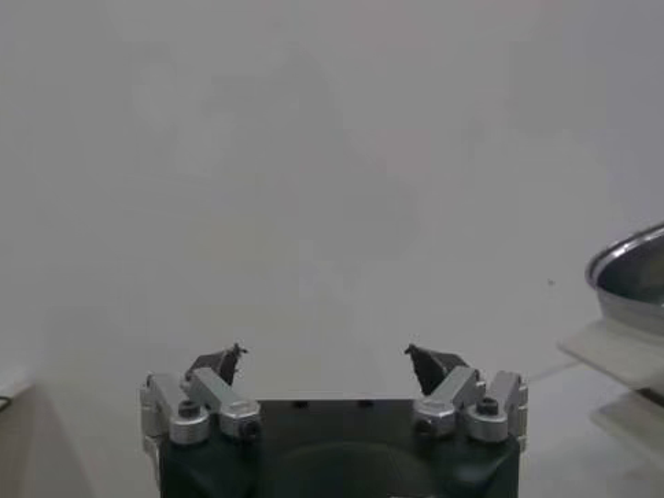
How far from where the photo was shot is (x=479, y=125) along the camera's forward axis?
2.081ft

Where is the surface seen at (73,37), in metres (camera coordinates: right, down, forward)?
(-0.332, -0.271, 0.555)

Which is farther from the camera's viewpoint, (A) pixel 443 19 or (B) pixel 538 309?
(B) pixel 538 309

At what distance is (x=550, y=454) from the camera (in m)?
0.532

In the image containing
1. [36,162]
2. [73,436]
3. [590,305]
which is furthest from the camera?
[590,305]

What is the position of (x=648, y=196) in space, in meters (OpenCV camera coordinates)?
(0.452, -0.075, 0.675)

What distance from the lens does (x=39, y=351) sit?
59.9 cm

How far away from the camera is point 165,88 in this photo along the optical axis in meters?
0.576

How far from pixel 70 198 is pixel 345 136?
1.237ft

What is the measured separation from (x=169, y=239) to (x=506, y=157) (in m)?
0.480

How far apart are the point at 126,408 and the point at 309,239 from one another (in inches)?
14.00

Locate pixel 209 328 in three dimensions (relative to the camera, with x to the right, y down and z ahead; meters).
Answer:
(-0.173, 0.111, 0.622)

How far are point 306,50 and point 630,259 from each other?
0.440 meters

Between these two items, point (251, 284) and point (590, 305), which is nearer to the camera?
point (251, 284)

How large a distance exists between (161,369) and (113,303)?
114 millimetres

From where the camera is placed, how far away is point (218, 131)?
0.591m

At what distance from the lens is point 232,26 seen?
22.73 inches

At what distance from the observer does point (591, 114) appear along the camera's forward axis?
65.2 centimetres

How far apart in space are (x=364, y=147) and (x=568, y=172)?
0.965ft

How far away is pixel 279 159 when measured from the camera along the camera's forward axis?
605 millimetres

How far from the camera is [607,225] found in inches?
26.50

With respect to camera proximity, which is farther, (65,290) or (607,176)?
(607,176)

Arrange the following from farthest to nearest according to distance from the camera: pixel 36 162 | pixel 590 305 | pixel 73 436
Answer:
pixel 590 305
pixel 73 436
pixel 36 162
